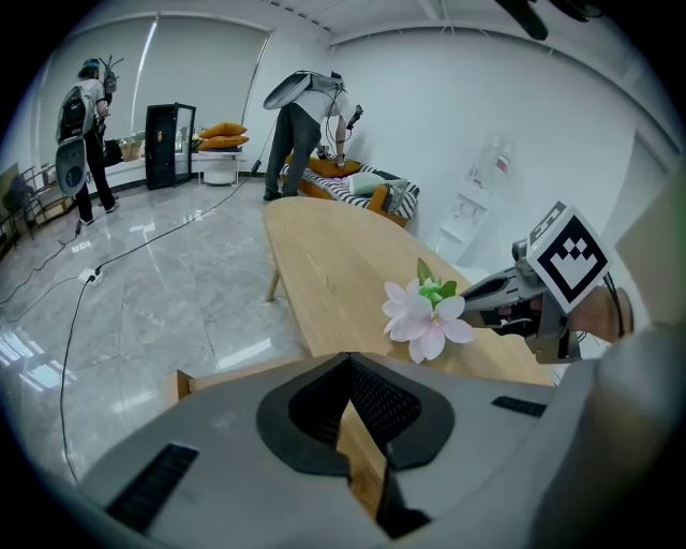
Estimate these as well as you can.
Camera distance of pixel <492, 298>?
Somewhere near 5.4 inches.
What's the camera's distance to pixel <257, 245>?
It's roughly 37.4 inches from the lens.
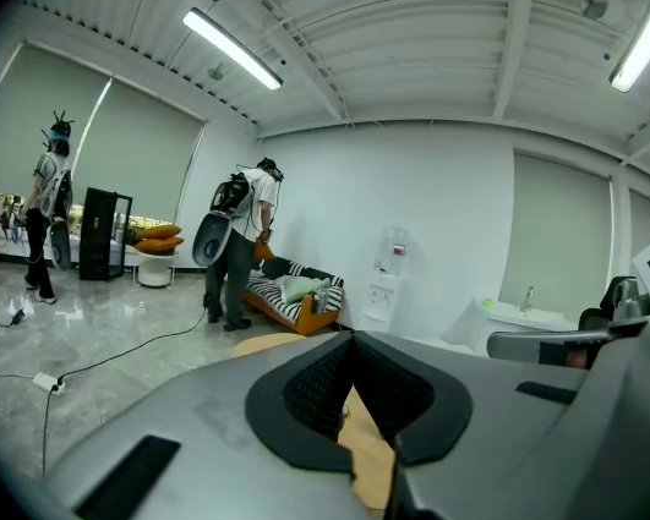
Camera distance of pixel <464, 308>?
Somewhere near 57.9 inches.
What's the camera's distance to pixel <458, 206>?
It's roughly 58.6 inches from the lens.
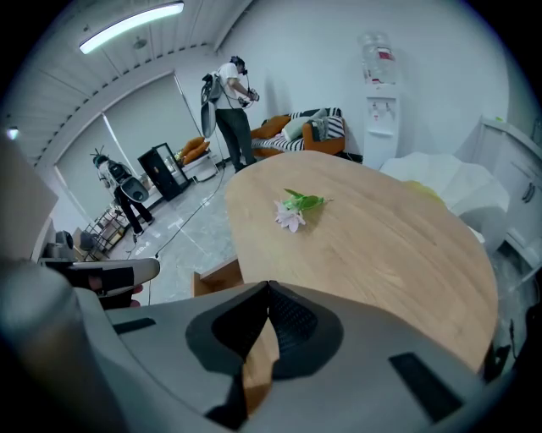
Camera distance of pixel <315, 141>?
Somewhere near 40.2 inches.
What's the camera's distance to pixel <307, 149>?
It's roughly 42.3 inches from the lens.
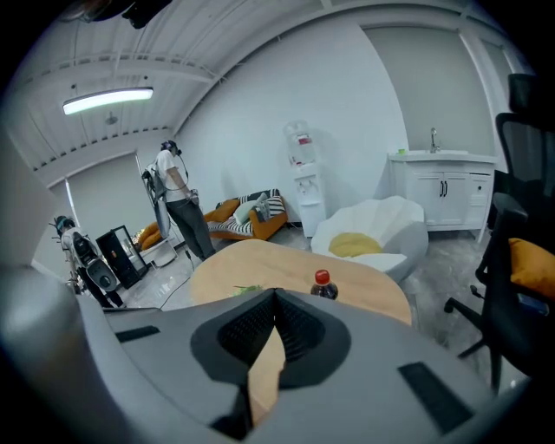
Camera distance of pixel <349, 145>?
Somewhere near 45.7 inches.
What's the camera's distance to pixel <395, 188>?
It's roughly 38.4 inches from the lens.
